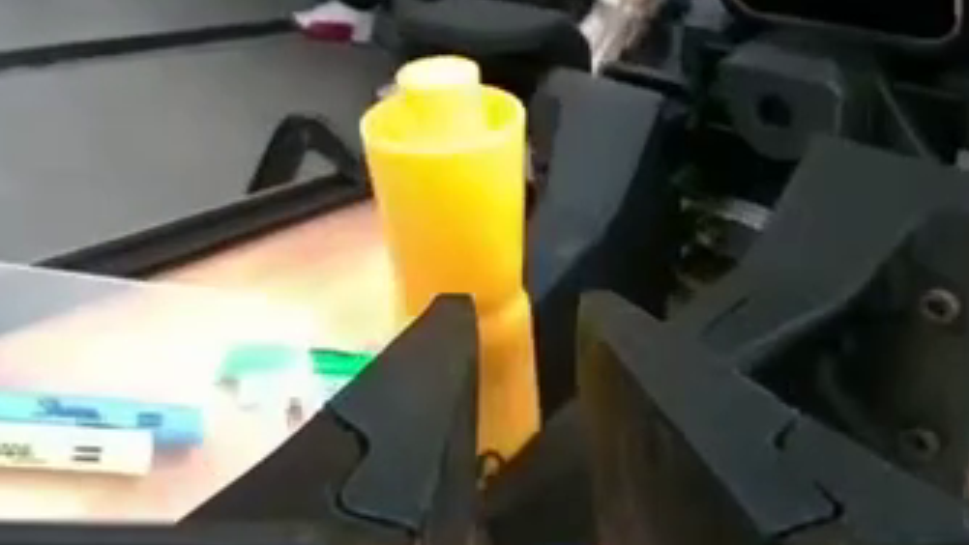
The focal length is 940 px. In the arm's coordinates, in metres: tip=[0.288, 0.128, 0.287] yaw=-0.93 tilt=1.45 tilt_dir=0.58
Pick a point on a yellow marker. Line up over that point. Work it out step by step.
Yellow marker: pixel (448, 131)
Going straight down, the gripper lands at: (501, 337)
Offset right in the image ≈ -0.017 m
Offset up in the image ≈ 0.004 m
Image right, in the arm's axes = (cos(yaw), sin(yaw)) = (cos(-0.93), sin(-0.93)) = (0.598, -0.802)
Image up, in the arm's axes = (-sin(yaw), cos(yaw)) = (0.802, 0.598)
Move = offset right · image right + offset up · image up = -0.017 · (0.598, -0.802) + 0.004 · (0.802, 0.598) = (-0.007, 0.016) m
Target = tip + move = (0.288, 0.128) + (-0.007, 0.016) = (0.281, 0.144) m
Distance to move = √((-0.007)² + 0.016²) = 0.017 m
Already lined up (within 0.02 m)? 0.017 < 0.02, so yes
